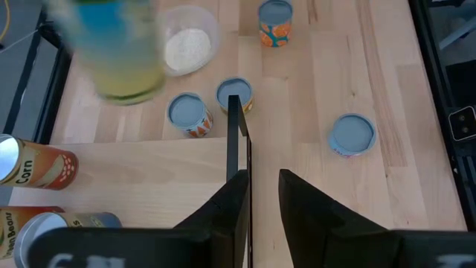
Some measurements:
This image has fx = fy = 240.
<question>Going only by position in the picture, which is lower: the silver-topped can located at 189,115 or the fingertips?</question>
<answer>the fingertips</answer>
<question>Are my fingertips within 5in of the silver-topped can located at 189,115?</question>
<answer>no</answer>
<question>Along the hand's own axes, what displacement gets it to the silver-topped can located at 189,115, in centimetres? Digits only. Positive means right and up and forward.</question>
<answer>-9.4, -4.6, 28.4</answer>
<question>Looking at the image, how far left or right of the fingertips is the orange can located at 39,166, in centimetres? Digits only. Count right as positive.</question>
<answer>-29.1</answer>
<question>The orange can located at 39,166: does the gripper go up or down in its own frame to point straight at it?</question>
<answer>down</answer>
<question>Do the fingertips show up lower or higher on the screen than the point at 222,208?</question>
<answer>higher</answer>
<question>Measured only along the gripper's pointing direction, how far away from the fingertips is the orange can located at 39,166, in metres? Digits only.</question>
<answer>0.200</answer>
